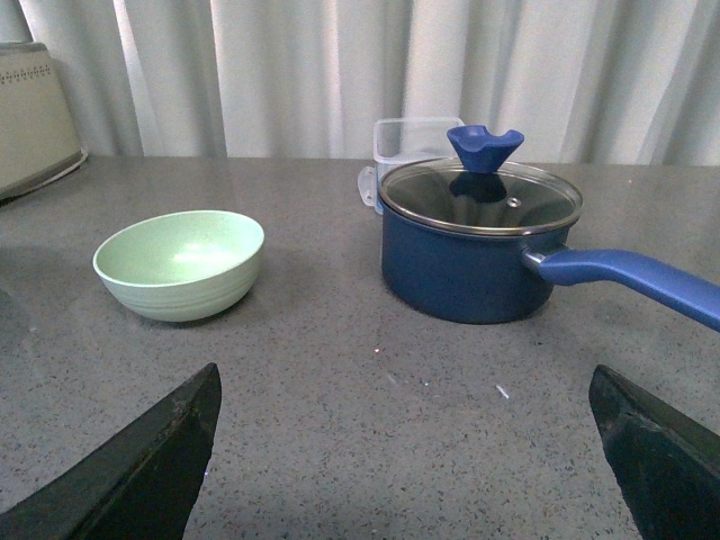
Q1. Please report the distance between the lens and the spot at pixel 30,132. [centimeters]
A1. The depth is 63.9cm.

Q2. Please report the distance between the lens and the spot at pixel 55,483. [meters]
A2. Roughly 0.065m from the viewpoint.

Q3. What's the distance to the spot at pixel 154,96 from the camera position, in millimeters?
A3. It's about 719mm away.

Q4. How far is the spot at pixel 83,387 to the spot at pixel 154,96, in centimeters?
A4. They're about 57.0cm apart.

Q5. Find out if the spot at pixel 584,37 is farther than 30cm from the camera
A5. yes

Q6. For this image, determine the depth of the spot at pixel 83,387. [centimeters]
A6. It's roughly 30.7cm from the lens.

